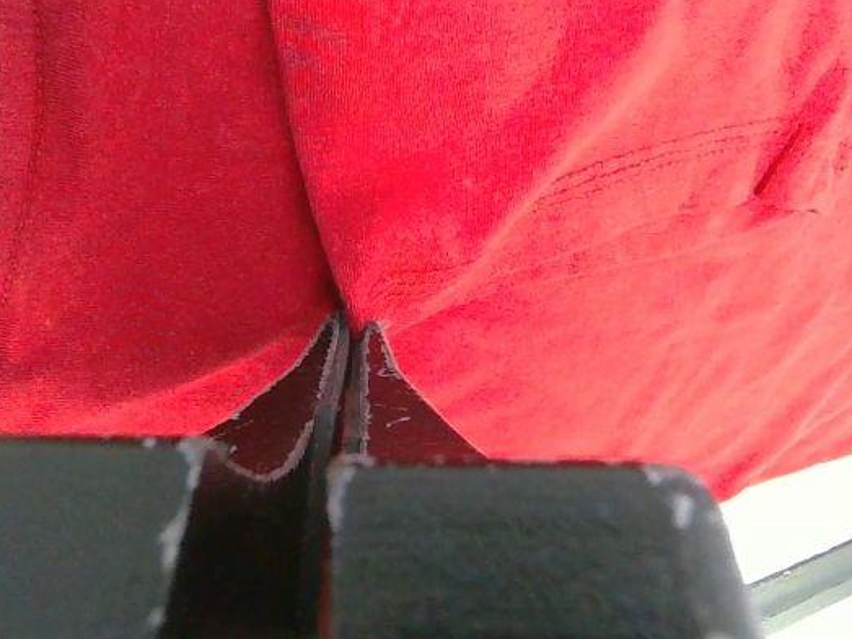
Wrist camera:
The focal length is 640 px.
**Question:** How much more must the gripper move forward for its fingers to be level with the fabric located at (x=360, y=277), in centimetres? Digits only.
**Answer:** 1.5

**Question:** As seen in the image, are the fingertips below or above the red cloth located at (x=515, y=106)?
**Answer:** below

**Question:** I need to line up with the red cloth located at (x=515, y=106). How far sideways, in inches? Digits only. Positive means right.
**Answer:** 1.4

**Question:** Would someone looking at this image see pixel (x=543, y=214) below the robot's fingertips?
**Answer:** no

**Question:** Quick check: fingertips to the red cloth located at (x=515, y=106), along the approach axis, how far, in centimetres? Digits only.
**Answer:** 4.2

